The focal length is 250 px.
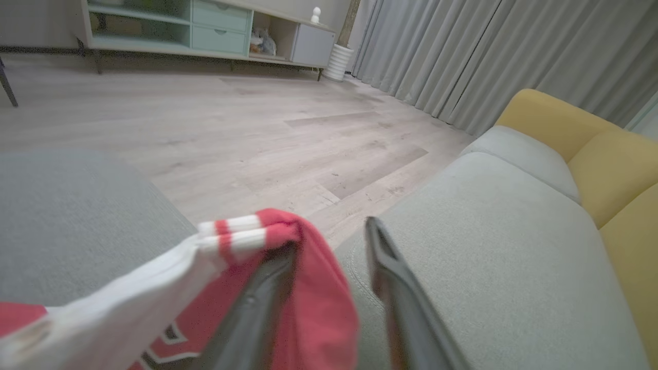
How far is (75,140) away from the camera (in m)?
0.92

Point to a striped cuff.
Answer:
[236, 232]

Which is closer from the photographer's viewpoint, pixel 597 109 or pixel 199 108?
pixel 199 108

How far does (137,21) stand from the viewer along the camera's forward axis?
1514 mm

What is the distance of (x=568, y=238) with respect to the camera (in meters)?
0.67

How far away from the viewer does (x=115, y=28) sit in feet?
4.78

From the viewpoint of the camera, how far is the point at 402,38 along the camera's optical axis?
3031mm

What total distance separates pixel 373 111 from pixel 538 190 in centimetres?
177.5

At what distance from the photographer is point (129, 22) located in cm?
148.6

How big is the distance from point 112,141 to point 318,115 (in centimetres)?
128.1

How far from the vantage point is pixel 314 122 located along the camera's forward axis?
1.75 meters

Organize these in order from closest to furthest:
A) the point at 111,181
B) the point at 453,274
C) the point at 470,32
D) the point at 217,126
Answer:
the point at 111,181 < the point at 453,274 < the point at 217,126 < the point at 470,32

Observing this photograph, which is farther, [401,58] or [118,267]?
[401,58]

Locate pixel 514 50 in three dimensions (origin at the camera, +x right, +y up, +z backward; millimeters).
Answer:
(1858, 1571, -2469)

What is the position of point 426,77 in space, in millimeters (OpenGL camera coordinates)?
(1171, 1550, -3023)

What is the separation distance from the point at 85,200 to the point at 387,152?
5.325 ft

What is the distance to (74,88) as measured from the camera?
1.20 metres

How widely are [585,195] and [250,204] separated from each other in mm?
1540
